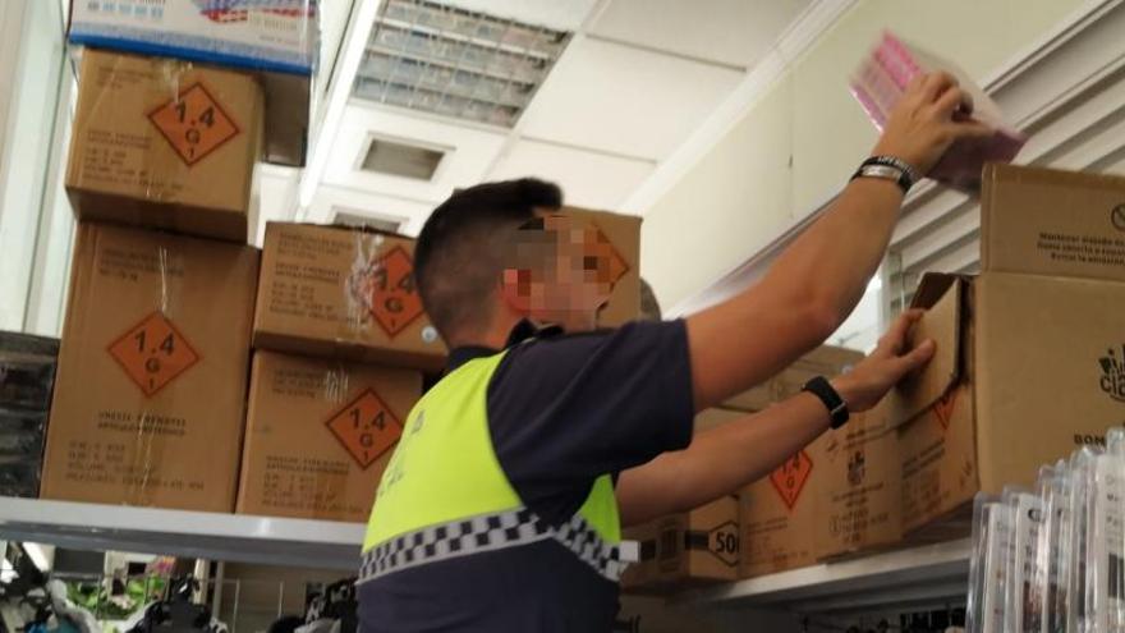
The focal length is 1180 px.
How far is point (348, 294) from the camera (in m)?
1.932
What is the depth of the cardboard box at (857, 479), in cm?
158.6
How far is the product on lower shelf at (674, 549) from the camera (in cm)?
208.8
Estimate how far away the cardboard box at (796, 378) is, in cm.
220.1
